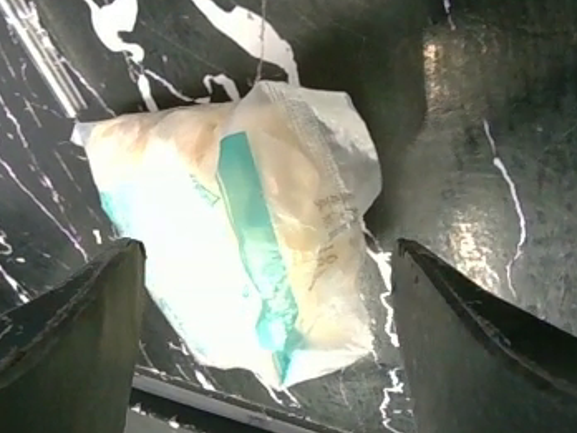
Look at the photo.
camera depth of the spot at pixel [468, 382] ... 9 cm.
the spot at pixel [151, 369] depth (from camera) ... 32 cm.
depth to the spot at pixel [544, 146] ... 14 cm.
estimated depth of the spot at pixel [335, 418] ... 26 cm.
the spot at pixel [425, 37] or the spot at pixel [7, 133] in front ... The spot at pixel [425, 37].
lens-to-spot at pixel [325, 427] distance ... 27 cm.
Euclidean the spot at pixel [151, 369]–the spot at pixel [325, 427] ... 10 cm.
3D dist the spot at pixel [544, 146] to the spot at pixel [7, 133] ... 20 cm.
